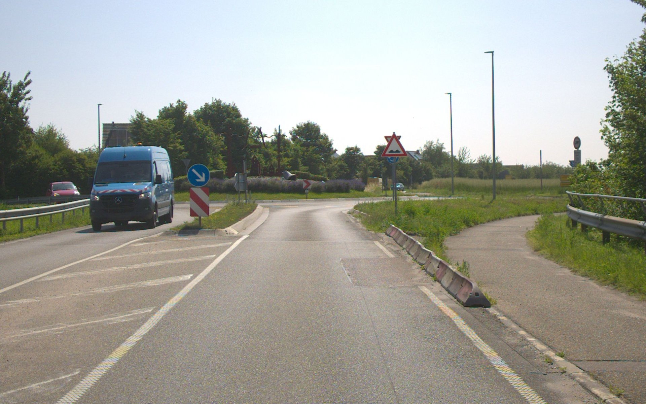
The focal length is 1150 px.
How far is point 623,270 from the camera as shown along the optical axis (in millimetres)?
16594

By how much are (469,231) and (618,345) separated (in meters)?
21.4

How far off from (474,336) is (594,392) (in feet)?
9.42

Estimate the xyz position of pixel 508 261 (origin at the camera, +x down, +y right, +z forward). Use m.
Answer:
(1.15, 3.43, 21.10)

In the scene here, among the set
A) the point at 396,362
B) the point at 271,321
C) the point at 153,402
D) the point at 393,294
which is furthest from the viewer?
the point at 393,294

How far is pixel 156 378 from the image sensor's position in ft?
28.5

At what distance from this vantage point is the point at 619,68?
36.4 meters

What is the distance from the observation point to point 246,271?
1803cm

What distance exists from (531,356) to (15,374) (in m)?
4.23

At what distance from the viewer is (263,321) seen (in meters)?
12.2

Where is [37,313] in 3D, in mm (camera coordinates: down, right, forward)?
(1276, -3148, 12799)

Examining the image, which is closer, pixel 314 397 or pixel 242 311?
pixel 314 397

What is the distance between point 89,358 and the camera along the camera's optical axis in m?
9.60

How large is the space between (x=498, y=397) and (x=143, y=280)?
9208mm

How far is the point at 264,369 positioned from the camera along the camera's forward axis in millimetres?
9229

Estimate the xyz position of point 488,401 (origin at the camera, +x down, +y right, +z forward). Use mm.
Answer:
(1371, 1134, 7804)

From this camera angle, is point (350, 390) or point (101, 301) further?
point (101, 301)

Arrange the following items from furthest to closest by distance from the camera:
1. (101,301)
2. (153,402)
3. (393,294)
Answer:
(393,294) > (101,301) > (153,402)

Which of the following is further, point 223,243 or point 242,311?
point 223,243

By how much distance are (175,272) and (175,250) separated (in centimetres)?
575

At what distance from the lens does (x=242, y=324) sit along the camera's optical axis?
11759 mm

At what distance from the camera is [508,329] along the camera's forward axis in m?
11.5

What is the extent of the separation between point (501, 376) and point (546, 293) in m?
6.58
